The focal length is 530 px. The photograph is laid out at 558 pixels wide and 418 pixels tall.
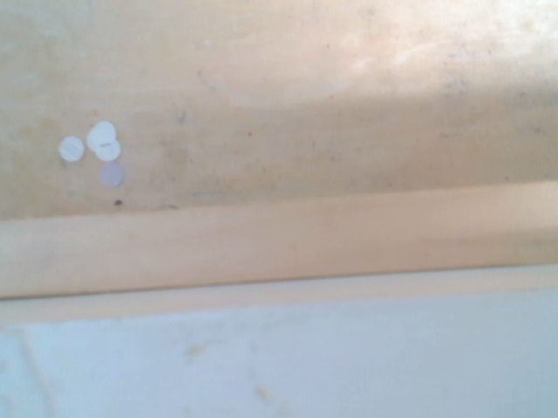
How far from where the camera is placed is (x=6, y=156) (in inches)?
6.67

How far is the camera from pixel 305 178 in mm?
166

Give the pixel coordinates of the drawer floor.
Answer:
[305,88]

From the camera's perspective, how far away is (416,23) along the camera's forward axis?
0.533 ft

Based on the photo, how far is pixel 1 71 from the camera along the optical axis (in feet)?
0.552

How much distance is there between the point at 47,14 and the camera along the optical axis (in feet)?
0.547

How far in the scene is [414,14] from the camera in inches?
6.39

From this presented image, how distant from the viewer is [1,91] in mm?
168
